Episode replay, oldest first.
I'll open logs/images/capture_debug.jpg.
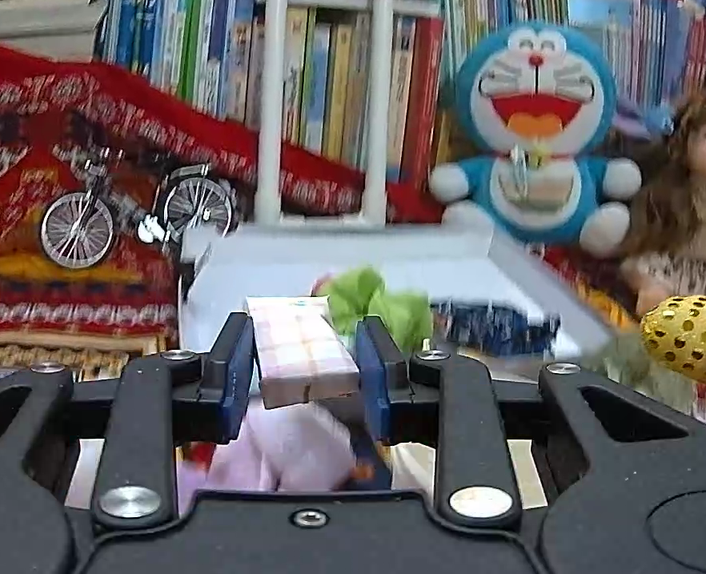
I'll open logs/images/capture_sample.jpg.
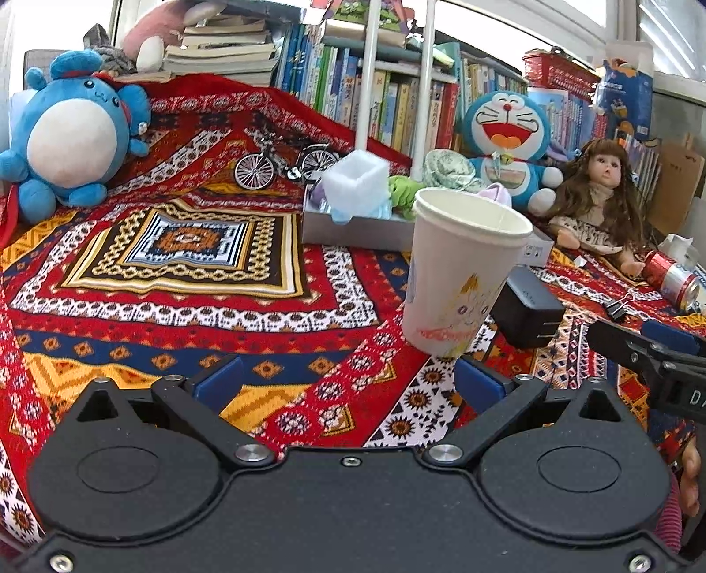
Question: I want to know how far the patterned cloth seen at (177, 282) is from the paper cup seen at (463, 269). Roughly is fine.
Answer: Approximately 21 cm.

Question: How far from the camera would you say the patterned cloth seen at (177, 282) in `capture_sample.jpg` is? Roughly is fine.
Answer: The depth is 24 cm.

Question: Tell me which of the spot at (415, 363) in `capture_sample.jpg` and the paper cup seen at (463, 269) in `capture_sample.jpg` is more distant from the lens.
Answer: The spot at (415, 363) in `capture_sample.jpg` sits farther back.

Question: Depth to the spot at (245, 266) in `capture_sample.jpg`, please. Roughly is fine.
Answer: Estimated at 28 cm.

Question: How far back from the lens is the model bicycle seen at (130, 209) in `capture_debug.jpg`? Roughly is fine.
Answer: I'd say 51 cm.

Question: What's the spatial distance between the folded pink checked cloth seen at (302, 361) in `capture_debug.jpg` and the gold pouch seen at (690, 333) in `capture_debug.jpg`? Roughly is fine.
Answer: I get 22 cm.

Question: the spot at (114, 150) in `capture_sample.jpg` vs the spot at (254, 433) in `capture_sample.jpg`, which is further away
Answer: The spot at (114, 150) in `capture_sample.jpg` sits farther back.

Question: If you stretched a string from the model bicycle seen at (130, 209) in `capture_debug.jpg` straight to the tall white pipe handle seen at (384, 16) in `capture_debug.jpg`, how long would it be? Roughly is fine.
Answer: It comes to 31 cm.

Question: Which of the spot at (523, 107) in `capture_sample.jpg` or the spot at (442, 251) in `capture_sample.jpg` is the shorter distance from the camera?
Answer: It's the spot at (442, 251) in `capture_sample.jpg`.

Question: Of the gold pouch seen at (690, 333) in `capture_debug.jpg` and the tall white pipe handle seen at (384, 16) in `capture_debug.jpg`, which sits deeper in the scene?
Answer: The tall white pipe handle is deeper.

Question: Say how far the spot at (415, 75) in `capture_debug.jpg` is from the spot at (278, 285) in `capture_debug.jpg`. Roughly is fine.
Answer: About 30 cm.

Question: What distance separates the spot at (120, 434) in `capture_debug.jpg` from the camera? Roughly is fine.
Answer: It's 8 cm away.

